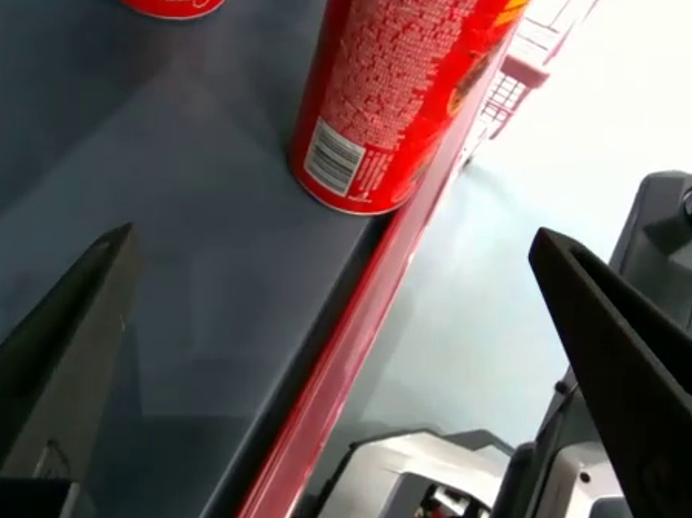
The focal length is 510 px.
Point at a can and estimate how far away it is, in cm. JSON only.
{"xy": [413, 34], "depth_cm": 16.2}
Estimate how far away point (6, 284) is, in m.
0.20
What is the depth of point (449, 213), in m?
1.49
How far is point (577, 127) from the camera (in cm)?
162.5
